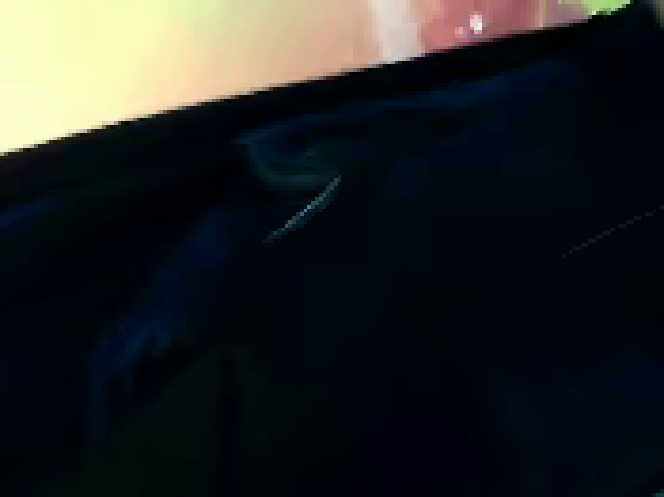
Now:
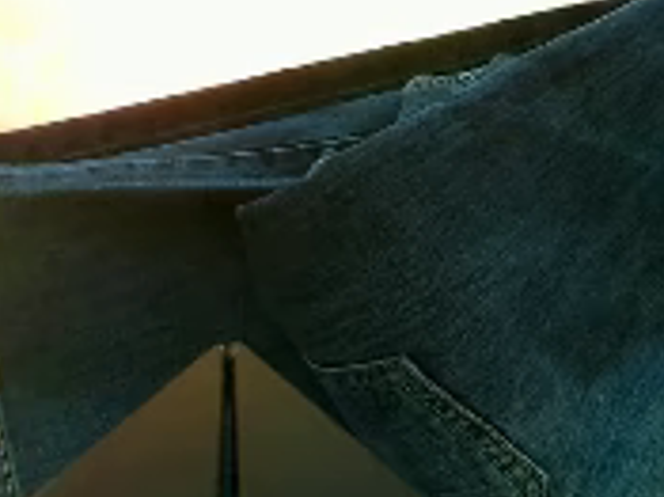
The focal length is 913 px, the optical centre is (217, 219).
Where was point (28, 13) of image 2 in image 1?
out of view
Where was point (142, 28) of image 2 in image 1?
out of view
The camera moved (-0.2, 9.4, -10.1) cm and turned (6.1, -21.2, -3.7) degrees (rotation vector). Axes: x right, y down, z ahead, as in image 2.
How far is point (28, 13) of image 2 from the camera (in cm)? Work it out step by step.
Match in image 1: out of view, so can't triangulate
Depth by eye ≈ 45.4 cm
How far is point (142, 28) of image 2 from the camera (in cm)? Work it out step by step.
Match in image 1: out of view, so can't triangulate
Depth by eye ≈ 46.0 cm
